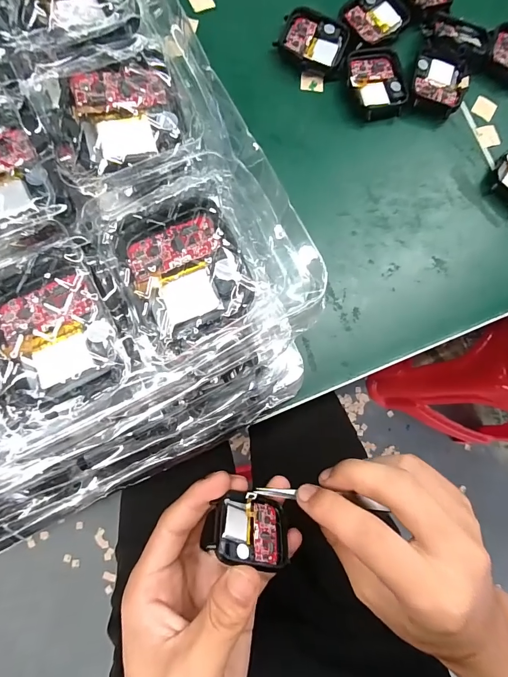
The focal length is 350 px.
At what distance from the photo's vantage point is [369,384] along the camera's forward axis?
0.964 meters

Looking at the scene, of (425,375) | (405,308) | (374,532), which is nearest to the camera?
(374,532)

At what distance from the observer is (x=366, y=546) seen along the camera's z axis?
168 mm

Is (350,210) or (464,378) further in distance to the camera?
(464,378)

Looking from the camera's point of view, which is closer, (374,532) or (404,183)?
(374,532)

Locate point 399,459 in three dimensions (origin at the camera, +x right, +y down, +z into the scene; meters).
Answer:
(0.081, 0.068, 0.197)

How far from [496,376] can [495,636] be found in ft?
1.697

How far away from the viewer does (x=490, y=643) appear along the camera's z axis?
0.195 metres

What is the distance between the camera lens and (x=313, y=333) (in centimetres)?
21.8

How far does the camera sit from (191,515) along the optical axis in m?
0.198

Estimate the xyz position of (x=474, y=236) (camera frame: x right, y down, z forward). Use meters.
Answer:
(0.148, -0.068, 0.236)

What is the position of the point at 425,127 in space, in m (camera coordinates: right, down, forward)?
(0.118, -0.145, 0.241)

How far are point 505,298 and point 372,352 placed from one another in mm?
101

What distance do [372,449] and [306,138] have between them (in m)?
0.878

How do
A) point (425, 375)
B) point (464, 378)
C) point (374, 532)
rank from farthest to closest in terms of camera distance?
1. point (425, 375)
2. point (464, 378)
3. point (374, 532)

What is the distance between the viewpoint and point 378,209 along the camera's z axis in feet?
0.760

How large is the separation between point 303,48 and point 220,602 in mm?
334

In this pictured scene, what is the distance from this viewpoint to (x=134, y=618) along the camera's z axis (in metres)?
0.187

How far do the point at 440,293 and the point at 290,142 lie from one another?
139mm

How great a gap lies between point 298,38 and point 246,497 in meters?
0.297

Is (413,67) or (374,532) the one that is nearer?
(374,532)

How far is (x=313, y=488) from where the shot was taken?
0.653 ft

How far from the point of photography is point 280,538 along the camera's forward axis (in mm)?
202
